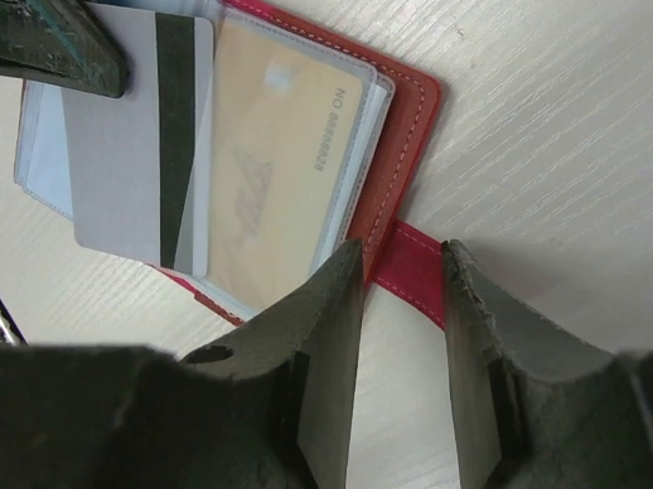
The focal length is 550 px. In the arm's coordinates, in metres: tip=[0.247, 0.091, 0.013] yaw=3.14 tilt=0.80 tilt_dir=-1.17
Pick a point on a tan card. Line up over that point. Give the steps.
Tan card: pixel (285, 92)
Where the gripper would land: (411, 242)
Gap right in the image ≈ -0.036 m
Gap up in the image ≈ 0.043 m
Image right, in the arm's axes = (cos(yaw), sin(yaw)) = (cos(3.14), sin(3.14)) = (-1.000, 0.002)
Image up, in the arm's axes = (-sin(yaw), cos(yaw)) = (-0.002, -1.000)
Move = gap right × image right + gap up × image up = -0.036 × (-1.000, 0.002) + 0.043 × (-0.002, -1.000) = (0.036, -0.043) m
Target = tip + move = (0.247, 0.091) + (0.036, -0.043) = (0.283, 0.048) m
Length of the move = √(0.036² + (-0.043)²) = 0.056 m
Lined up before the move (within 0.02 m)? 0.056 ≥ 0.02, so no
